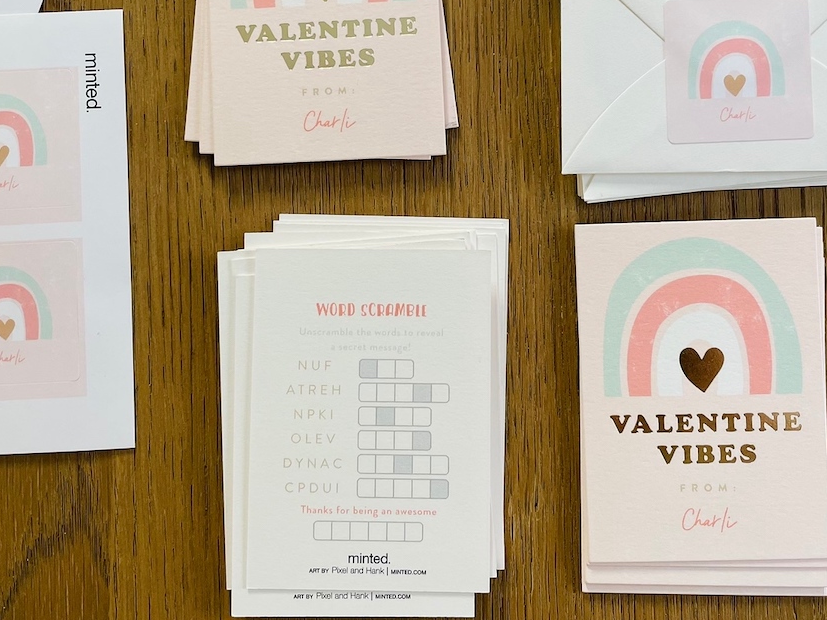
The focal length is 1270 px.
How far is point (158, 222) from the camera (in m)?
0.34
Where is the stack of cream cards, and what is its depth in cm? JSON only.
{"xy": [362, 417], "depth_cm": 32.8}
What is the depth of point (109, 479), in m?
0.34
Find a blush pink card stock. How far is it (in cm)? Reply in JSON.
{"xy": [705, 406], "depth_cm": 33.2}
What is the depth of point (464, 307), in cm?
32.8
